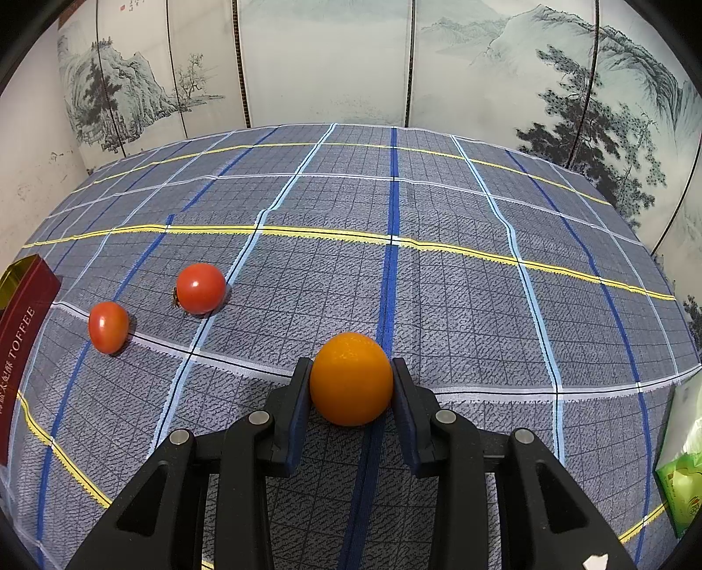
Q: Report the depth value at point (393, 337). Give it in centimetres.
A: 13.9 centimetres.
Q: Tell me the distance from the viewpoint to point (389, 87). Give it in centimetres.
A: 57.1 centimetres.
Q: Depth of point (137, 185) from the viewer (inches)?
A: 12.1 inches.
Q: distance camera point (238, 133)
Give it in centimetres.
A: 40.7 centimetres.
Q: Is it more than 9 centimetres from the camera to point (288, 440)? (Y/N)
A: N.
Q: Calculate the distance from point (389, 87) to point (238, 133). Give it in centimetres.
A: 44.9 centimetres.
